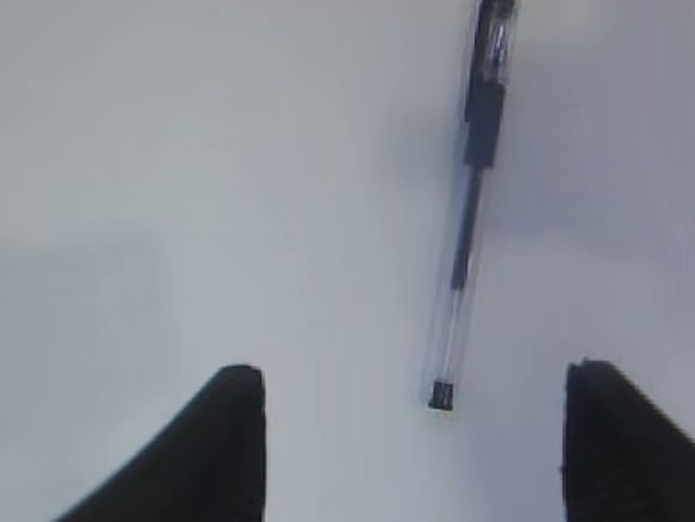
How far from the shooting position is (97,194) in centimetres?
30.8

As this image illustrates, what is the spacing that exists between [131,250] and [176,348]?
37mm

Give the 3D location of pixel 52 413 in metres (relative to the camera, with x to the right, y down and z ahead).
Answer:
(-0.096, 0.049, 0.300)

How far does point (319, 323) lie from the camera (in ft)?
0.989

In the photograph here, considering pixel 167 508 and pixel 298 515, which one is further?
pixel 298 515

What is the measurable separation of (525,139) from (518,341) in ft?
0.233

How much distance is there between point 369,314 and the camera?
301 millimetres

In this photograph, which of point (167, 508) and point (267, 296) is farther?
point (267, 296)

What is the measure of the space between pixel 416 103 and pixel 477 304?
0.074m

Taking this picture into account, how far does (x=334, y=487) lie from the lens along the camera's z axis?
29.5cm

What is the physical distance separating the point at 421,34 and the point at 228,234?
0.325 feet

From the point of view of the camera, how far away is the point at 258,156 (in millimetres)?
308

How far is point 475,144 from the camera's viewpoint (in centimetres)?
30.3

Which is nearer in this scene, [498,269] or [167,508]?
[167,508]

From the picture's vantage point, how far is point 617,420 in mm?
99

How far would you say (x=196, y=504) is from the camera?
90mm

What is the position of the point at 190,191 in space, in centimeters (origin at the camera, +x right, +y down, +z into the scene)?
(-5.4, -2.4, 30.8)

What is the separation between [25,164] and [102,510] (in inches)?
9.73

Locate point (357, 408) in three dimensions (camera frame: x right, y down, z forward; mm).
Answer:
(3, 49, 298)

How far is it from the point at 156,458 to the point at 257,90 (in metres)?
0.231

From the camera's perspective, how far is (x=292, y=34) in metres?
0.313
